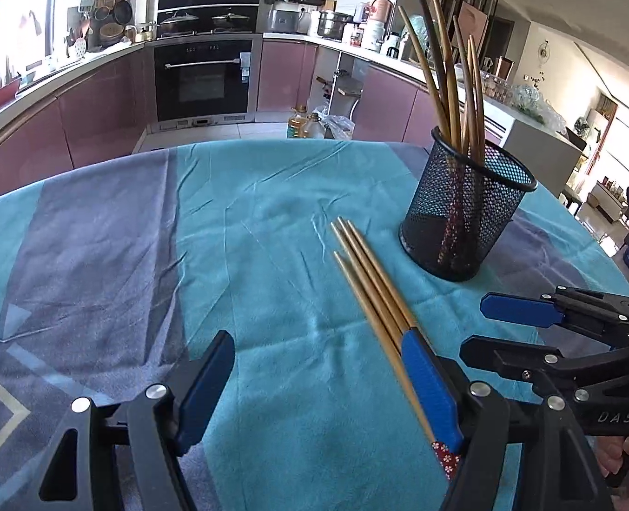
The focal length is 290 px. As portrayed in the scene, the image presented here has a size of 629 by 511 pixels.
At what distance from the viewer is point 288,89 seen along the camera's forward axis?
204.9 cm

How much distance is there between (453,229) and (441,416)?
14.7 cm

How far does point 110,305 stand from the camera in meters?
0.146

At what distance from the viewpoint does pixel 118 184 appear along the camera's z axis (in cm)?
22.0

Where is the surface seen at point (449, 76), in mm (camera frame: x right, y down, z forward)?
(93, -125, 155)

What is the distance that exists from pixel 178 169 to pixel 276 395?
0.726 feet

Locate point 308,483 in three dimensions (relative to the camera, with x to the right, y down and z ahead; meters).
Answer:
(-0.003, 0.105, 0.101)

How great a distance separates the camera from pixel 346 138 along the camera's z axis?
58.44 inches

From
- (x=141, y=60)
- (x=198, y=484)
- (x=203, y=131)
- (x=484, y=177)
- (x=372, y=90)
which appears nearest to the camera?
(x=198, y=484)

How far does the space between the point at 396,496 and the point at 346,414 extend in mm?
54

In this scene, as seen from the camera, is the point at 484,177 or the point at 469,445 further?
the point at 484,177

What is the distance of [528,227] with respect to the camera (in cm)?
29.0

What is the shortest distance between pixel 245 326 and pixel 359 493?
0.111 meters

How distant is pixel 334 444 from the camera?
0.386 feet

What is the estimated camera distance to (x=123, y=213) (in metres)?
0.200

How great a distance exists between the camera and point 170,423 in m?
0.062

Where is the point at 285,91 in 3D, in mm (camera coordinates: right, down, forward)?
(-238, -1338, 2055)

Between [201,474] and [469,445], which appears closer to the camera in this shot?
[469,445]

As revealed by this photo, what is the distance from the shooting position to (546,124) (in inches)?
29.60

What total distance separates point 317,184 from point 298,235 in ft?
0.242

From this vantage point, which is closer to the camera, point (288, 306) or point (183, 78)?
point (288, 306)

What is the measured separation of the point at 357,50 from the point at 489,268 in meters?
1.357

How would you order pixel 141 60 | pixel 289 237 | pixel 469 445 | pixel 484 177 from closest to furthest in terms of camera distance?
pixel 469 445 → pixel 484 177 → pixel 289 237 → pixel 141 60
